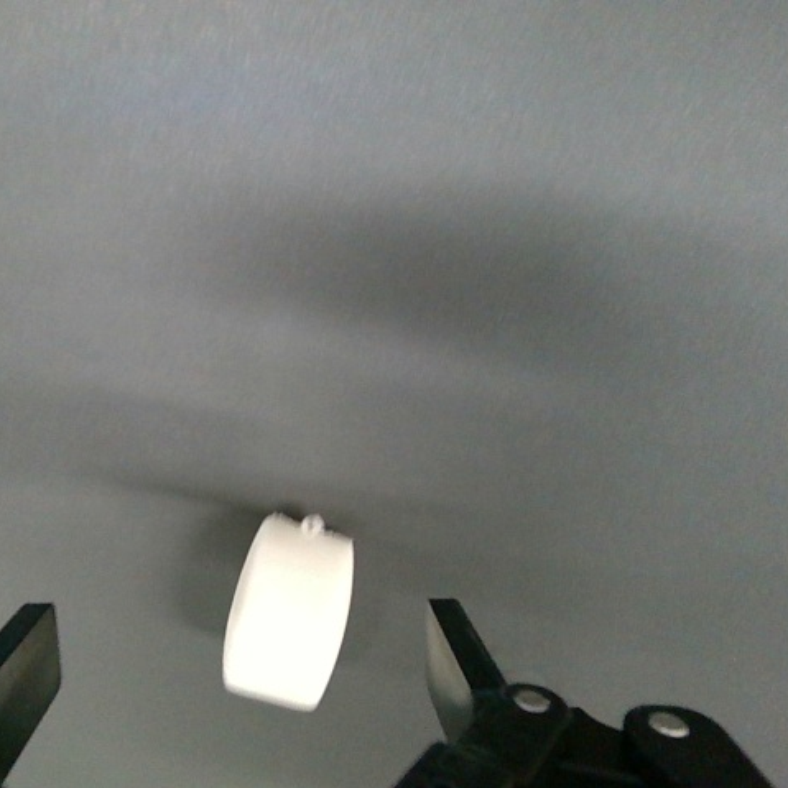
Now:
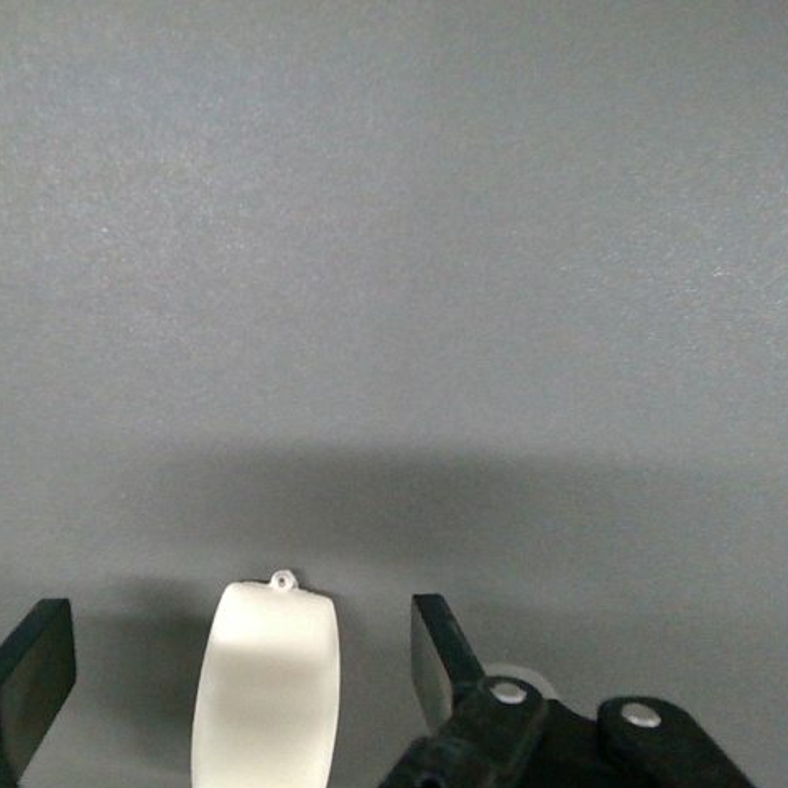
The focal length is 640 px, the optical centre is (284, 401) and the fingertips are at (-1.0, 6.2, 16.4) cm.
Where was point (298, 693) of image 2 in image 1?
[313, 654]
